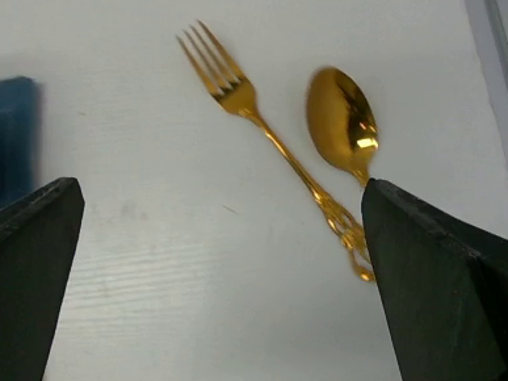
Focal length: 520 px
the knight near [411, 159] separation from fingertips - Knight not found
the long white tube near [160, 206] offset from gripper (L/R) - Long white tube not found
fork pixel - [243, 109]
